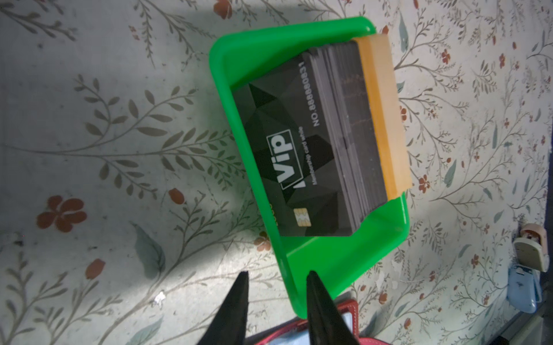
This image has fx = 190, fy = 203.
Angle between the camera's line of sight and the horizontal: 66°
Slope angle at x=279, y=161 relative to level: 54°
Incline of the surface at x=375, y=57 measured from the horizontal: 2°
